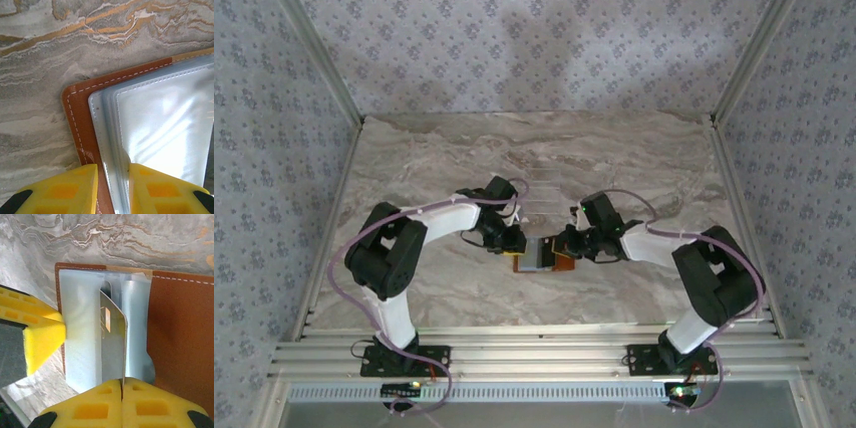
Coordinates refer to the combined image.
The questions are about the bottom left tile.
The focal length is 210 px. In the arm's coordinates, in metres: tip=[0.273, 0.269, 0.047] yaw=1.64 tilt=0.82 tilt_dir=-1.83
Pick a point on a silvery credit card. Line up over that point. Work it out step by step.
Silvery credit card: at (114, 337)
Spot straight below the gripper: (157, 368)
Error right in the picture ≈ -0.020 m
Error up in the picture ≈ 0.016 m
Picture right, in the arm's axes = (cos(yaw), sin(yaw)) = (cos(1.64), sin(1.64)) = (-0.069, 0.998)
Picture up, in the arm's axes = (-sin(yaw), cos(yaw)) = (-0.998, -0.069)
Move = error right · picture right + error up · picture up = -0.020 · (-0.069, 0.998) + 0.016 · (-0.998, -0.069) = (-0.015, -0.021) m
New position = tip + move = (0.273, 0.269) + (-0.015, -0.021) = (0.258, 0.248) m
Length of the move = √((-0.015)² + (-0.021)²) = 0.026 m
Lined up already (within 0.02 m)? 0.026 ≥ 0.02, so no
